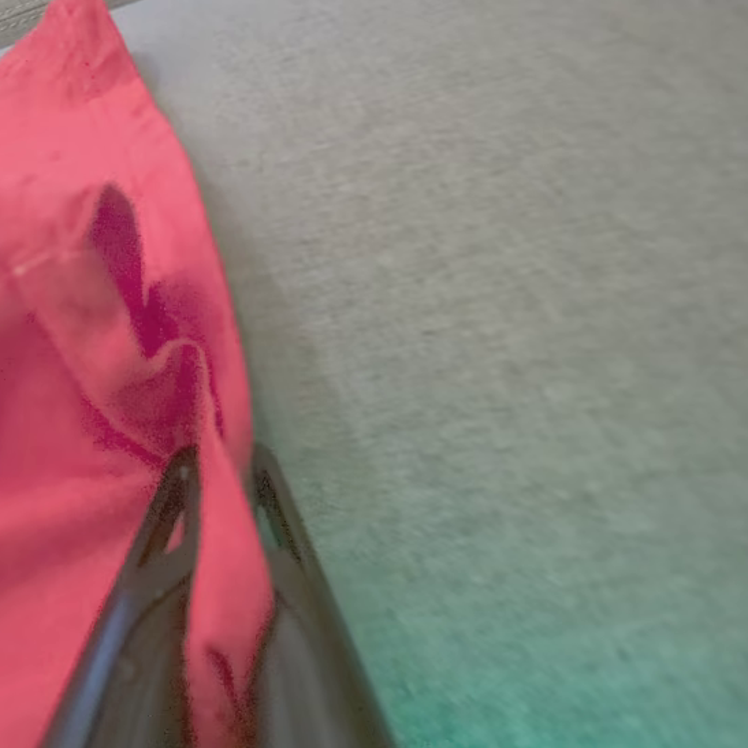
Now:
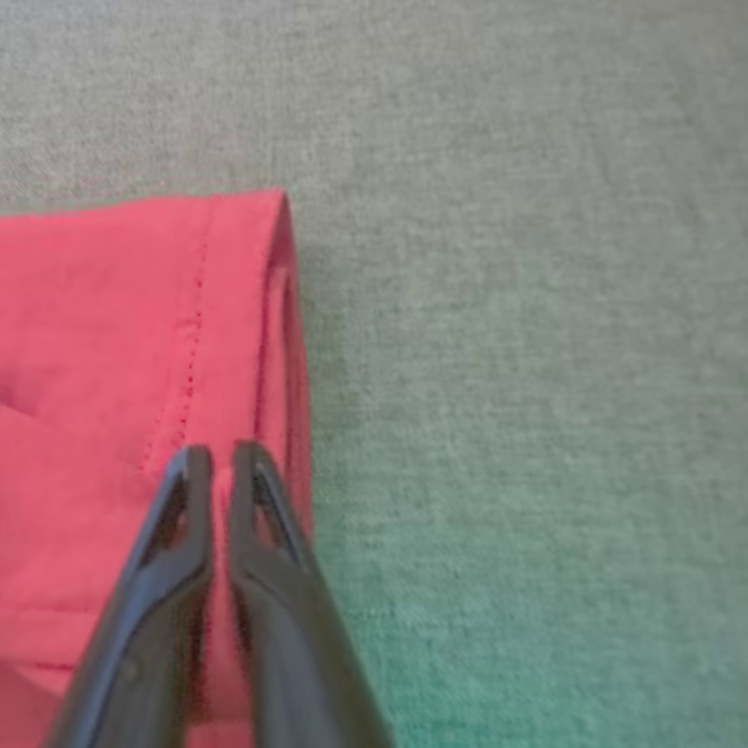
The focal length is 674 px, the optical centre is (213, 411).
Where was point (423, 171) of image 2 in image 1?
[426, 106]
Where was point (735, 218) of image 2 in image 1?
[696, 79]
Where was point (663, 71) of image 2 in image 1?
[591, 20]
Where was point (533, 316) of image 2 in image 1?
[566, 167]
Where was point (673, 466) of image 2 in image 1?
[745, 233]
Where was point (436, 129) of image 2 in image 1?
[426, 82]
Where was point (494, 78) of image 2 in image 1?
[459, 49]
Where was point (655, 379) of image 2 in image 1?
[693, 182]
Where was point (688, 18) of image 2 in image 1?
out of view
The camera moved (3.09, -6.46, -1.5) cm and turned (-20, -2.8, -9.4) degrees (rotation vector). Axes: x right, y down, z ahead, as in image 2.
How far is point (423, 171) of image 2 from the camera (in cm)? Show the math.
In image 1: (426, 106)
Lens distortion: small
With the camera's turn undone = (426, 106) rotated by (20, 2.8, 9.4) degrees = (609, -199)
Shift in y = -199 - 171 = -370 px
Pixels from centre = -199 - 411 = -610 px
Depth = (focal length * move down - pixels from centre * move ahead) / shift = (674 * (-6.46) - (-610) * (-1.5)) / (-370) = (-4354.04 - 915) / (-370) = -5269.04 / (-370) = 14.2 cm
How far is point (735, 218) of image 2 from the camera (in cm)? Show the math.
In image 1: (696, 79)
Lens distortion: too large to triangulate
Estimated depth ~ 12.7 cm
